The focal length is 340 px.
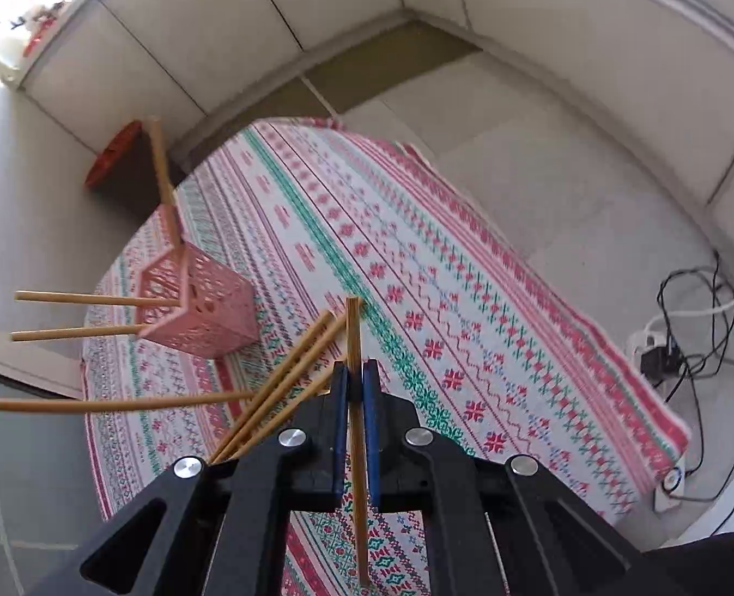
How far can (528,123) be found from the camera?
1.981ft

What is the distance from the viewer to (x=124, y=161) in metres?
0.692

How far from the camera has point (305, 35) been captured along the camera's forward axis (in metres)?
0.852

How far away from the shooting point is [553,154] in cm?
55.8

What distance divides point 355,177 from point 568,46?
0.544m

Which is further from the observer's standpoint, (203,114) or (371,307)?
(203,114)

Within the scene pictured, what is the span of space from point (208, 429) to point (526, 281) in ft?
1.066

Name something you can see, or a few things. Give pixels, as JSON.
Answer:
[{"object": "chopstick", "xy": [355, 447]}, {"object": "power strip", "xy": [643, 344]}]

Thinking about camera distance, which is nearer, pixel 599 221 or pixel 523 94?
pixel 599 221

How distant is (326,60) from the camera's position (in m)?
0.975

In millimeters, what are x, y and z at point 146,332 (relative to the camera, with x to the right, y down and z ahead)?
(-180, 29, 231)

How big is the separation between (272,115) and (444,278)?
3.138 feet

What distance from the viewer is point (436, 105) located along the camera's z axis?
2.337 feet

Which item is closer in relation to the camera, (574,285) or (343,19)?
(574,285)

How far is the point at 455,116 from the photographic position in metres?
0.677

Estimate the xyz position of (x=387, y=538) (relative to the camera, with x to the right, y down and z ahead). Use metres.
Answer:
(0.017, 0.181, 0.205)

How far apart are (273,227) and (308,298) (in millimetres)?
107

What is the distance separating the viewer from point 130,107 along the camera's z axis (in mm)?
767
